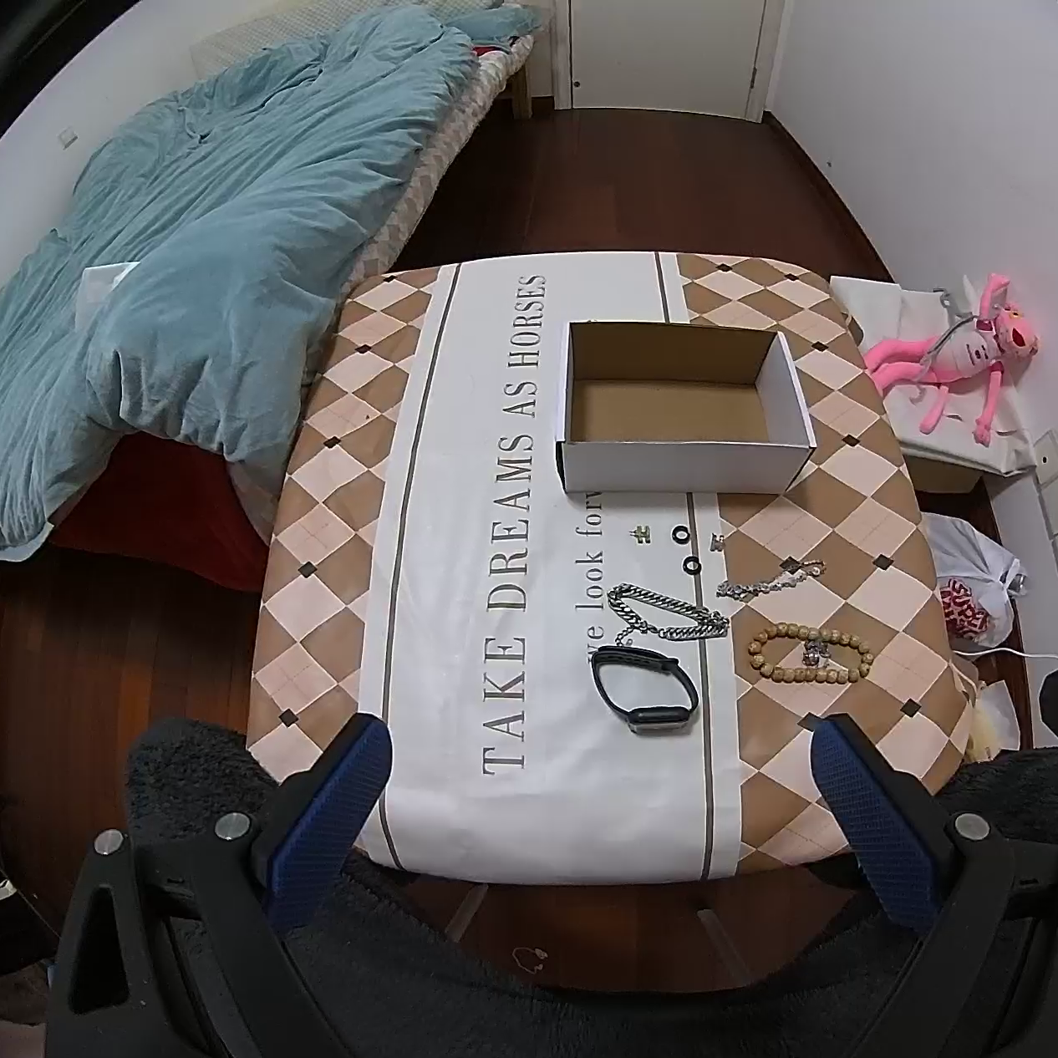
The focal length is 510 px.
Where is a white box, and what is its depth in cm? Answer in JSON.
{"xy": [675, 409], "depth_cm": 42.3}
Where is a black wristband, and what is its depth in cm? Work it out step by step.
Location: (652, 718)
Edge pixels: (605, 646), (684, 725)
Size in pixels = sqrt((684 - 605)**2 + (725 - 646)**2) = 112 px
Physical size ~ 7.6 cm
Depth = focal length * physical size / size in pixels = 510 * 7.6 / 112 = 34.6 cm
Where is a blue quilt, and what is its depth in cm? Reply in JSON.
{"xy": [229, 303], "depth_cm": 32.9}
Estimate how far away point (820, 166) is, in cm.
128.3
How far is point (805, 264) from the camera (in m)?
1.180
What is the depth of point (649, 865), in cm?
30.9
